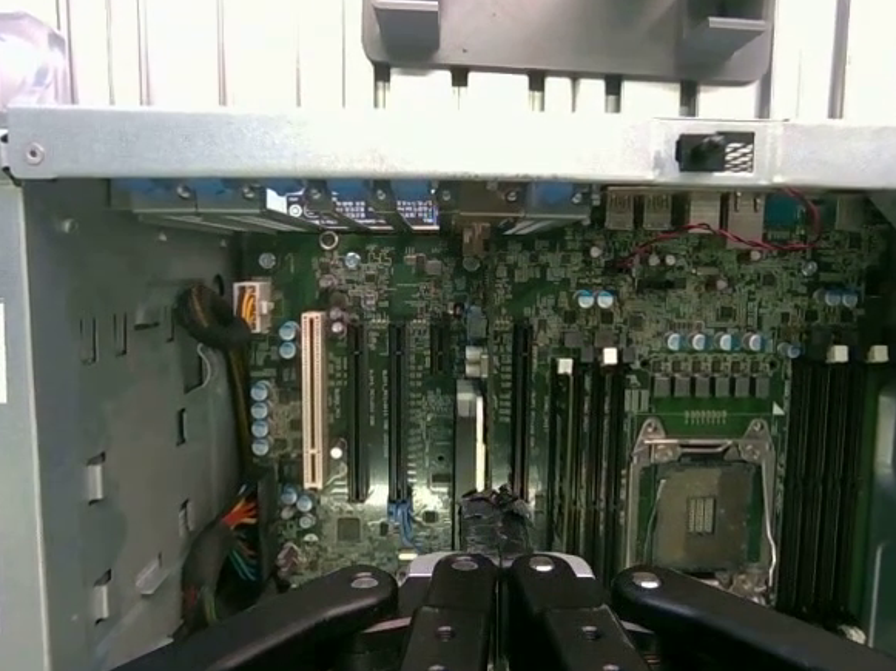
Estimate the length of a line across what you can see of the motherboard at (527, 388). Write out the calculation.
Actual span: about 27.4 cm
Opposite edges: (251, 378), (790, 399)
Span in the image = sqrt((790 - 251)^2 + (399 - 378)^2) = 539 px
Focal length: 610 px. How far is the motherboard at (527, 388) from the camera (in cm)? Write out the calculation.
Distance = focal length * actual span / span in the image = 610 * 27.4 / 539 = 31.0 cm
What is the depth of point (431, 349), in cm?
30.1
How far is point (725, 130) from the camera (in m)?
0.151
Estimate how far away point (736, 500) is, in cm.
31.3
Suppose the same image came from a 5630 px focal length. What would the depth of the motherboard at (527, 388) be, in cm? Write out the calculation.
Distance = focal length * actual span / span in the image = 5630 * 27.4 / 539 = 286.2 cm
